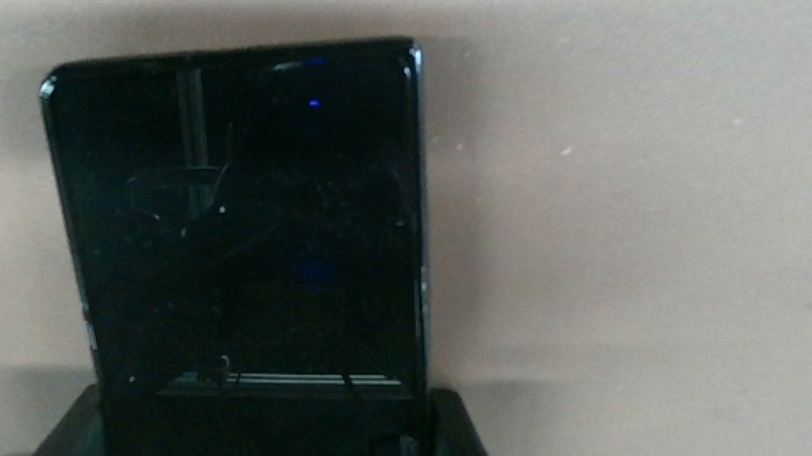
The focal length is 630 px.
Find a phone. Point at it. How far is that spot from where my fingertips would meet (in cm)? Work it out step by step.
Where the fingertips would meet: at (279, 412), depth ~ 16.4 cm
Phone: at (242, 185), depth ~ 12.0 cm
Ahead = object depth - fingertip depth = 12.0 - 16.4 = -4.4 cm
Right of the fingertips ~ -0.4 cm
Down from the fingertips ~ -5.9 cm
Distance = sqrt(ahead**2 + right**2 + down**2) = sqrt((-4.4)**2 + (-0.4)**2 + (-5.9)**2) = 7.4 cm
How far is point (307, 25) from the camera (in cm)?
12.0
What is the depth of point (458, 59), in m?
0.121
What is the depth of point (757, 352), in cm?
13.7
